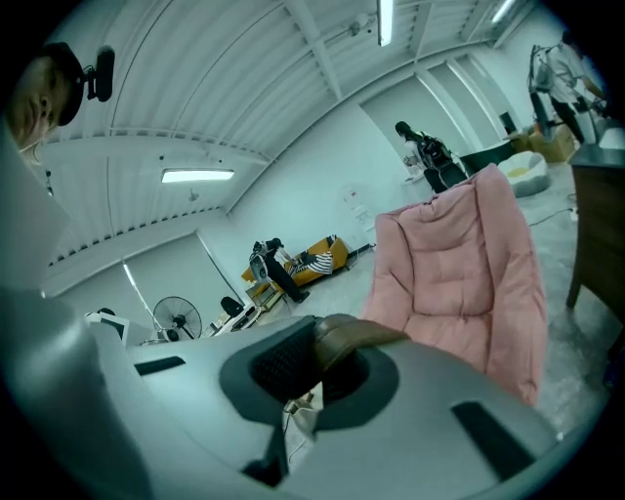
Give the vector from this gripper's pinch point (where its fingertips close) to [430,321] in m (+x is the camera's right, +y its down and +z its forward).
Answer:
(0.496, 0.263, 0.385)

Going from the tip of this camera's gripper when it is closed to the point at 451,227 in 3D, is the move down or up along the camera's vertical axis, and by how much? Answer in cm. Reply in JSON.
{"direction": "up", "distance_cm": 13.5}

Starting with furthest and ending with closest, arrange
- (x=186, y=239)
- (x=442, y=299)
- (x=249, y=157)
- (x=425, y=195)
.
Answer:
(x=186, y=239) → (x=249, y=157) → (x=425, y=195) → (x=442, y=299)

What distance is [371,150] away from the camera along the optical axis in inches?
89.29

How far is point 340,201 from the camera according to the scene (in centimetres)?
271.4

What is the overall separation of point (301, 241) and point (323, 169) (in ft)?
5.147

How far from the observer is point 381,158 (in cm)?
226.2

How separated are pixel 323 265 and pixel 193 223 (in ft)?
10.118

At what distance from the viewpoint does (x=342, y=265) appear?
2.570 meters

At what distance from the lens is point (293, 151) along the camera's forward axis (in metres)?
2.684

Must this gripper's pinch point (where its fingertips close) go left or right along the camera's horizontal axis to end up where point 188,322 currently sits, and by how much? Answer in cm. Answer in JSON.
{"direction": "left", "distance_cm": 182.1}

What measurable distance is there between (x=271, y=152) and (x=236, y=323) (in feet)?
10.465

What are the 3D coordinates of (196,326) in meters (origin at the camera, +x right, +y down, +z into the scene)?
(-1.716, 1.159, 1.656)

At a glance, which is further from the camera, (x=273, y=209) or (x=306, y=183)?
(x=273, y=209)

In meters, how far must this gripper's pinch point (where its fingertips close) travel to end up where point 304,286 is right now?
3.033

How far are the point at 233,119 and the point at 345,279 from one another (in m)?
2.911

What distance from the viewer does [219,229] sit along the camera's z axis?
3340 mm

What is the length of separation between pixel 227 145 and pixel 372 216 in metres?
2.646

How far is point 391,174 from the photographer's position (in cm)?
229.2

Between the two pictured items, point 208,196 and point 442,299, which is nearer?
point 442,299

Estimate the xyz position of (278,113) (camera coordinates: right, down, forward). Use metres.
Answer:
(-0.580, -2.162, 1.871)

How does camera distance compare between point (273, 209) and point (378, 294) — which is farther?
point (273, 209)

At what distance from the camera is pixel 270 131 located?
2.189 metres

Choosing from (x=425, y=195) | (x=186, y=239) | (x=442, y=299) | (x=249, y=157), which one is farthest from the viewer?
(x=186, y=239)

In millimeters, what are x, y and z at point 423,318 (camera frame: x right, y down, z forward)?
(472, 312, 520)

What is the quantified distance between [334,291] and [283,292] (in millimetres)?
1523

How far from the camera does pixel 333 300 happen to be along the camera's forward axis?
2.022 meters
